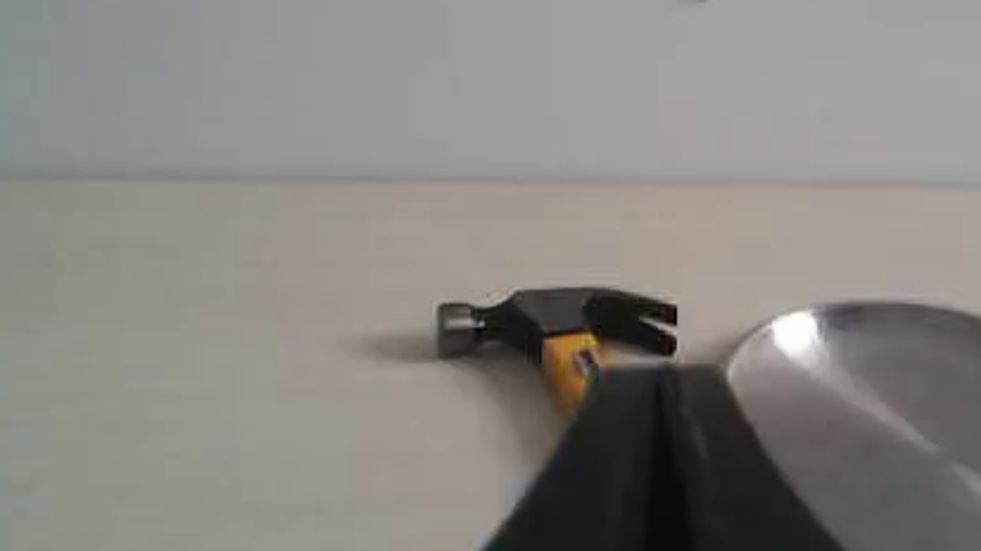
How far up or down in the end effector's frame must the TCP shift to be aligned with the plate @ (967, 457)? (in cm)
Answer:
22.8 centimeters down.
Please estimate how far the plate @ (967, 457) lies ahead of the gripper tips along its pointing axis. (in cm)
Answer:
31.7 centimeters.
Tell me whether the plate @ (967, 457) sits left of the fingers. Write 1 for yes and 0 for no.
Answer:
0
